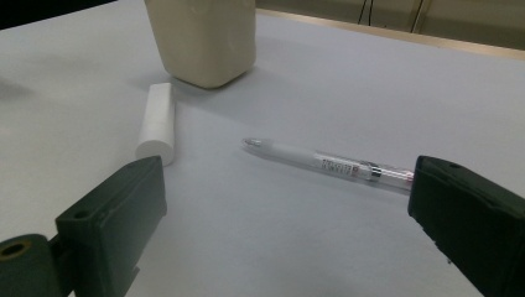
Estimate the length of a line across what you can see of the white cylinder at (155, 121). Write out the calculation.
Physical size ≈ 2.1 cm
Opposite edges: (144, 119), (173, 125)
Size in pixels = √((173 - 144)² + (125 - 119)²) = 30 px
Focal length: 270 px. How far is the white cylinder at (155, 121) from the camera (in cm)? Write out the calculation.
Distance from the camera = focal length × physical size / size in pixels = 270 × 2.1 / 30 = 18.9 cm
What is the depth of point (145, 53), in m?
0.34
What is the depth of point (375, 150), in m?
0.20
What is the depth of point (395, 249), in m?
0.14
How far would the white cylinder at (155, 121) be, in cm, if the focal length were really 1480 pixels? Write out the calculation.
Distance from the camera = focal length × physical size / size in pixels = 1480 × 2.1 / 30 = 103.6 cm
